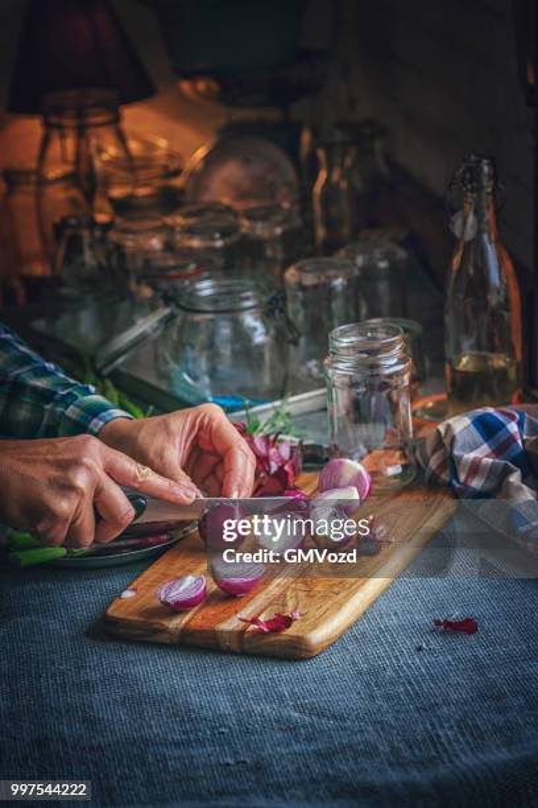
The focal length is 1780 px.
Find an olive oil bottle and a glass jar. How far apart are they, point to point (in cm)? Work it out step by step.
Olive oil bottle: pixel (481, 300), depth ≈ 164.8 cm
Glass jar: pixel (371, 400), depth ≈ 155.5 cm
Offset across the image ≈ 14.2 cm
Depth offset = 164.8 - 155.5 = 9.3 cm
Distance = √(offset across the image² + depth offset²) = √(14.2² + 9.3²) = 17.0 cm
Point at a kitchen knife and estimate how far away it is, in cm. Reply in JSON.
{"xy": [198, 507], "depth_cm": 142.7}
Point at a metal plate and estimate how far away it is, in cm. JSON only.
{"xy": [124, 553], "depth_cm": 144.9}
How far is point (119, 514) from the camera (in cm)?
137.7
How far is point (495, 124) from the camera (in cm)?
193.7
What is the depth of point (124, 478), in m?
1.385
